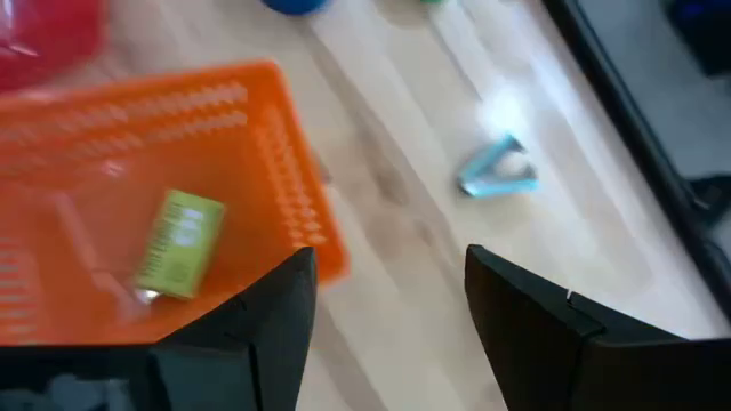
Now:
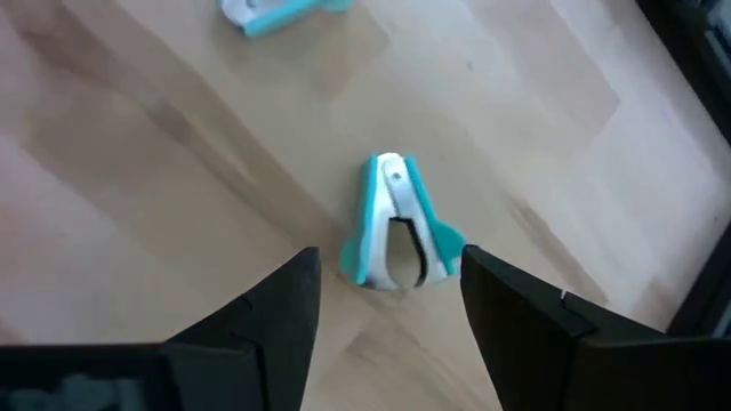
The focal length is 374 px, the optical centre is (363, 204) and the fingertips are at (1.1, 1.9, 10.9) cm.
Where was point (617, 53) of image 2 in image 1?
[652, 241]
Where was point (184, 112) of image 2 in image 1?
[431, 228]
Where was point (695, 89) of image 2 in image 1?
[699, 270]
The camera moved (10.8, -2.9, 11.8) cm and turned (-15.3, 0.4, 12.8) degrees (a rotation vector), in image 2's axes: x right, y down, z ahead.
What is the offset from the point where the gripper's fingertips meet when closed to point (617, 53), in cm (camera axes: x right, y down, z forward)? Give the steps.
In image 1: (652, 241)
Lens distortion: small, but the parallax is too slight for a reliable depth
Depth by eye ≈ 20.8 cm
Right of the camera ≈ 14.3 cm
Down from the camera ≈ -8.6 cm
From the fingertips = (right, down, depth) - fingertips = (14.3, -8.6, 20.8) - (1.1, 1.9, 10.9) = (13.2, -10.5, 9.9) cm
Would closing now pinch that exact spot? no
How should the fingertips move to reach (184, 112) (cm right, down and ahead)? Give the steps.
In image 1: (431, 228)
Lens distortion: small
Corrected for the turn = (431, 228) rotated by (15.3, -0.4, -12.8) degrees = (422, 112)
Shift in x = 422 - 184 = 238 px
Pixels from centre = 422 - 363 = 59 px
Depth = (focal length · move right - pixels from centre · move ahead) / shift = (374 · 10.8 - 59 · 11.8) / 238 = (4039.2 - 696.2) / 238 = 3343 / 238 = 14.0 cm
Right of the camera = (x - centre x) · depth / focal length = (184 - 363) · 14.0 / 374 = -6.7 cm
Down from the camera = (y - centre y) · depth / focal length = (112 - 204) · 14.0 / 374 = -3.4 cm
From the fingertips = (right, down, depth) - fingertips = (-6.7, -3.4, 14.0) - (1.1, 1.9, 10.9) = (-7.8, -5.3, 3.1) cm
Would closing now pinch that exact spot? no
